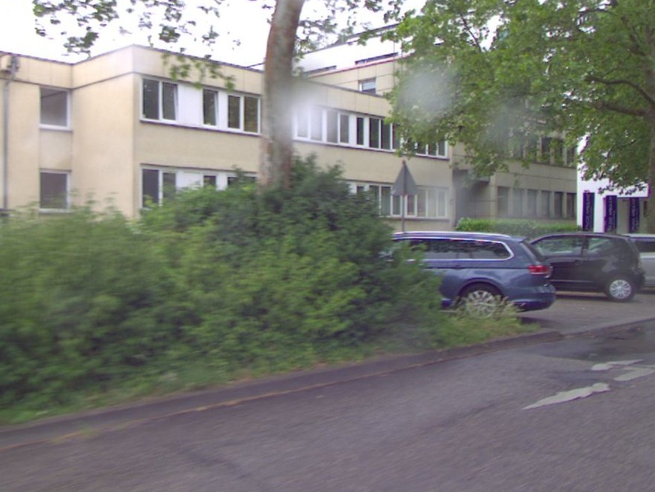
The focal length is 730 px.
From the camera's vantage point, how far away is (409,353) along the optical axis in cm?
881

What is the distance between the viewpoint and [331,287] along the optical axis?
863 cm

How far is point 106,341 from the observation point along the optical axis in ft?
21.9

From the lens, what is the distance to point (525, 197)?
135 feet

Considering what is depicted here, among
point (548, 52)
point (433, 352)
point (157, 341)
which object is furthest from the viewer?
point (548, 52)

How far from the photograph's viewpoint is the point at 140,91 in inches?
885

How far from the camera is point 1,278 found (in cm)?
629

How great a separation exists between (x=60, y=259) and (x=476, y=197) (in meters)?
35.3

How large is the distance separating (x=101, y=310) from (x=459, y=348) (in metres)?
4.97

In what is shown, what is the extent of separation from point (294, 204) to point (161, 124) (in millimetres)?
14782

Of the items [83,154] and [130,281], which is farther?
[83,154]

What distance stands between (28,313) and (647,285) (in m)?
14.9

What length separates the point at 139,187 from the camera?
73.8ft

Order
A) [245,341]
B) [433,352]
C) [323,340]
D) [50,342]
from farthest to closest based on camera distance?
[433,352] > [323,340] > [245,341] > [50,342]

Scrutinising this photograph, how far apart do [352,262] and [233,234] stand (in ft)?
5.87

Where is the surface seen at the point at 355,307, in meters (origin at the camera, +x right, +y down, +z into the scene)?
(0.31, 0.69, 8.90)

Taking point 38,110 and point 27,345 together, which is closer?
point 27,345

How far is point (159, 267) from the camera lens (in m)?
7.39

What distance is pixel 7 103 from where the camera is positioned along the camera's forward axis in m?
22.5

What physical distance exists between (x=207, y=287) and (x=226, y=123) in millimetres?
18548

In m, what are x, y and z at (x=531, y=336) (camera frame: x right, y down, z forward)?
(2.75, 1.20, 11.01)

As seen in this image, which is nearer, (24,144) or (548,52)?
(548,52)

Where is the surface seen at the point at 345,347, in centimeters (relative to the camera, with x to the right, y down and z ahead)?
(18, 109, 844)
